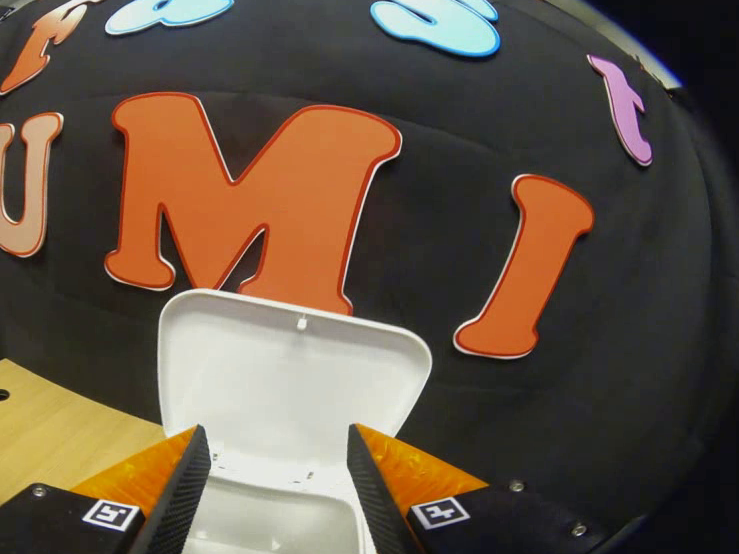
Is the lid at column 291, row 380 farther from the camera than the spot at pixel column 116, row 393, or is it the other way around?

the spot at pixel column 116, row 393

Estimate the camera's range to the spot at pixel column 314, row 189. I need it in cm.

about 32.2cm

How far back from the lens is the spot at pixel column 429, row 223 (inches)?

about 14.1in

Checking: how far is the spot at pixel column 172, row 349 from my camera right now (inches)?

about 7.2in

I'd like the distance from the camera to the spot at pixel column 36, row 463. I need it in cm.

about 22.4cm

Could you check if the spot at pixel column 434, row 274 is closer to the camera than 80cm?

yes

